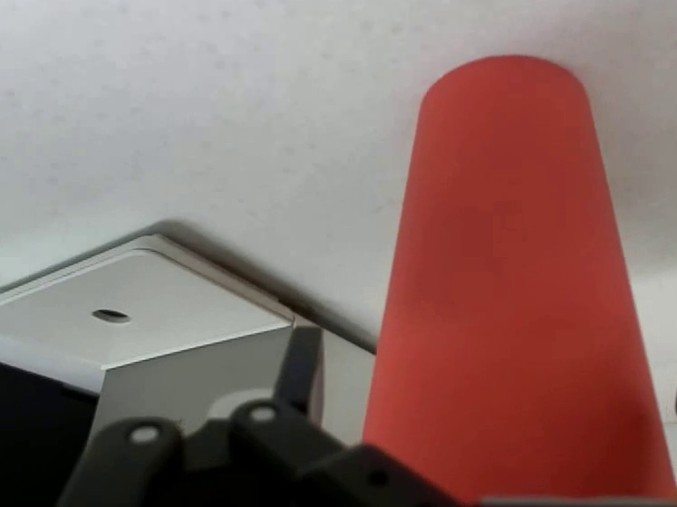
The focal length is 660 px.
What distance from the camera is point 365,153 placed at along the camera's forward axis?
0.27 meters

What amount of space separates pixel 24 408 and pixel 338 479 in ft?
1.89

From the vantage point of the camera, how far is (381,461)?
0.309 feet

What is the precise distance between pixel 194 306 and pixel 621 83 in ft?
0.79

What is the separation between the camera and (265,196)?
30.1cm

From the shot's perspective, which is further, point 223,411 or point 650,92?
point 223,411

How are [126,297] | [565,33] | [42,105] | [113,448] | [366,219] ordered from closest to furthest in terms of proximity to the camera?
[113,448] → [565,33] → [42,105] → [366,219] → [126,297]

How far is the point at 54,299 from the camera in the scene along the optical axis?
37.6 centimetres

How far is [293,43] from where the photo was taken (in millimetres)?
220

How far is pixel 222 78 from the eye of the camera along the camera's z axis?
237 mm

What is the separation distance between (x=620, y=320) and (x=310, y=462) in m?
0.10

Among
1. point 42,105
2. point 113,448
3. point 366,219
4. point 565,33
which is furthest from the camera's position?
point 366,219

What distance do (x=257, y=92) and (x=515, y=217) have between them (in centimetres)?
11.4

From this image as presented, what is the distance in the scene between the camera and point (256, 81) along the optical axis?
0.24 metres

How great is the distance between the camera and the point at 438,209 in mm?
183

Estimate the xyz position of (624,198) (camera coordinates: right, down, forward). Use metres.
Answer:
(0.120, -0.023, 0.273)

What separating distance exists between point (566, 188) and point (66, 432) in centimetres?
56.1

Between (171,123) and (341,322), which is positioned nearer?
(171,123)

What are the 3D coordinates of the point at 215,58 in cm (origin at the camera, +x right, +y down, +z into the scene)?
(-4.1, -6.6, 23.0)

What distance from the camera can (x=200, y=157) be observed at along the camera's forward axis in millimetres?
280

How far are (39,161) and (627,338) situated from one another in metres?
0.25

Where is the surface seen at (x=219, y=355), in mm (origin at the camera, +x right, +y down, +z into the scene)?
(-71, 62, 405)

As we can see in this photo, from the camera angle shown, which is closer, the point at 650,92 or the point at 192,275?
the point at 650,92
